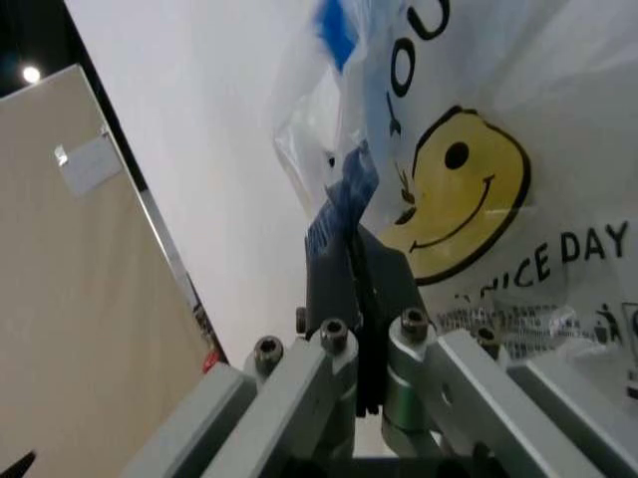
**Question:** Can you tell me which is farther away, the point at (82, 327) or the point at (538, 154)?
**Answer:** point at (82, 327)

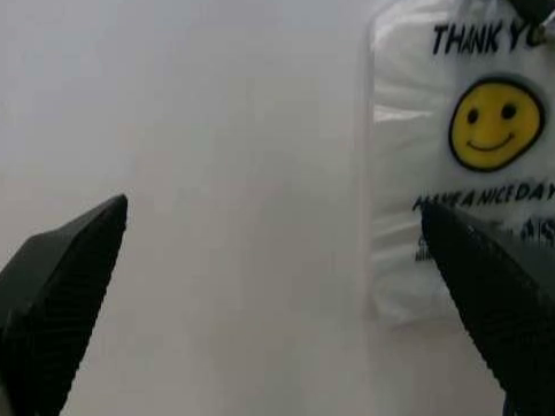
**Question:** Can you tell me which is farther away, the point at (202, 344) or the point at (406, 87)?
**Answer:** point at (202, 344)

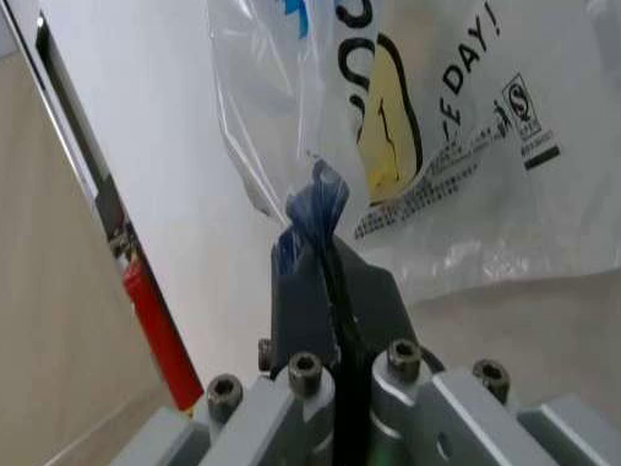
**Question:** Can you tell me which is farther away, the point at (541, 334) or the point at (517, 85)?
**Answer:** point at (541, 334)

